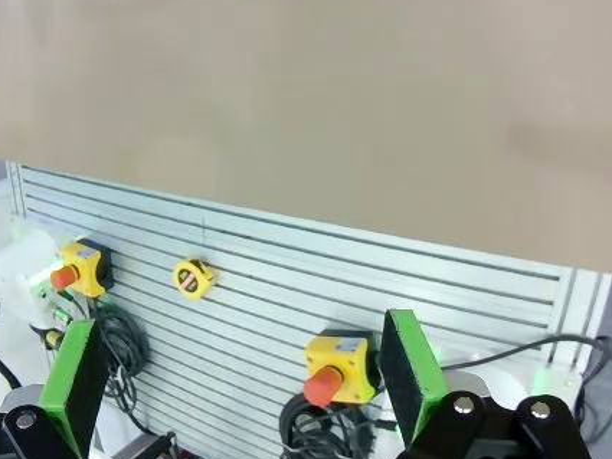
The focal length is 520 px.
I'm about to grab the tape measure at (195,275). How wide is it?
roughly 6 cm
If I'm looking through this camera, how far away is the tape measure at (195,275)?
roughly 75 cm
